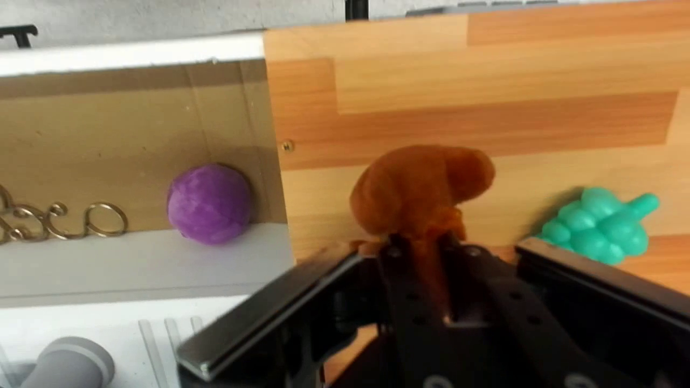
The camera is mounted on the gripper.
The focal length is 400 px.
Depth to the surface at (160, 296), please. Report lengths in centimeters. The camera is 27.9 cm from the surface at (160, 296).
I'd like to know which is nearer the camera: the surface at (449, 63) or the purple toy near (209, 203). The surface at (449, 63) is closer to the camera.
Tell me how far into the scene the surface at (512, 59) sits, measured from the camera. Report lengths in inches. 8.3 in, roughly.
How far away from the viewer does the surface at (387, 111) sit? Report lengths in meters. 0.223 m.
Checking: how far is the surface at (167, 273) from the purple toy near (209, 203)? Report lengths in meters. Just about 0.064 m.
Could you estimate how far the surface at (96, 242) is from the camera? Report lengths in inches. Depth: 14.0 in.
